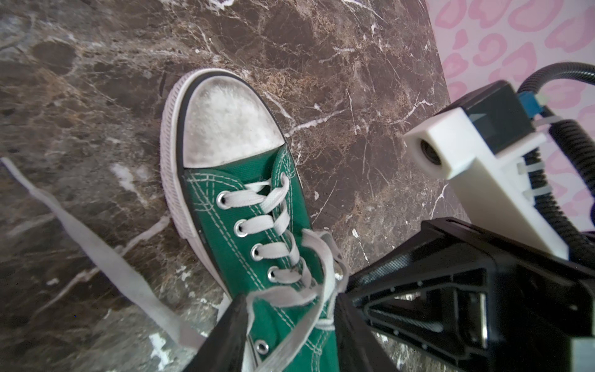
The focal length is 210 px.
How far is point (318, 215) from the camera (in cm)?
20.8
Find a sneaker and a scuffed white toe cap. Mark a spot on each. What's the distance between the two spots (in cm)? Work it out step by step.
Sneaker: pixel (232, 188), depth ≈ 11.6 cm
Scuffed white toe cap: pixel (232, 130), depth ≈ 12.0 cm
Difference in the image plane ≈ 3.1 cm
Depth difference = 12.0 - 11.6 = 0.4 cm
Total distance = sqrt(difference in the image plane^2 + depth difference^2) = sqrt(3.1^2 + 0.4^2) = 3.1 cm
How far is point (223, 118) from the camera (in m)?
0.118
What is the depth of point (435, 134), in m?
0.108
